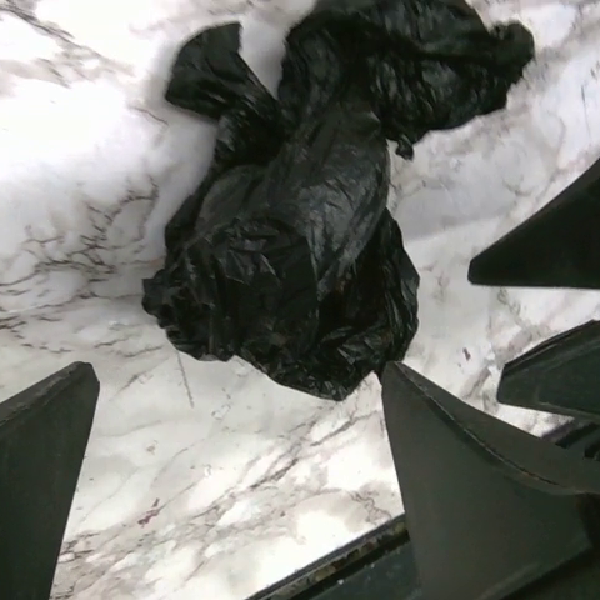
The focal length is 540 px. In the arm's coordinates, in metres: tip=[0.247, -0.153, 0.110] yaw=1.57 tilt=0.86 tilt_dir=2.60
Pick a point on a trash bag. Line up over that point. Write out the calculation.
Trash bag: pixel (283, 288)
Where the gripper would land: (127, 317)
Offset right in the image ≈ 0.021 m
Offset up in the image ≈ 0.021 m
Image right, in the arm's axes = (cos(yaw), sin(yaw)) = (cos(1.57), sin(1.57)) = (0.001, 1.000)
Image up, in the arm's axes = (-sin(yaw), cos(yaw)) = (-1.000, 0.001)
Move = offset right × image right + offset up × image up = 0.021 × (0.001, 1.000) + 0.021 × (-1.000, 0.001) = (-0.021, 0.021) m
Goal = tip + move = (0.247, -0.153) + (-0.021, 0.021) = (0.226, -0.132) m
Distance to move = √((-0.021)² + 0.021²) = 0.030 m
Lined up before moving (within 0.02 m)? 0.030 ≥ 0.02, so no
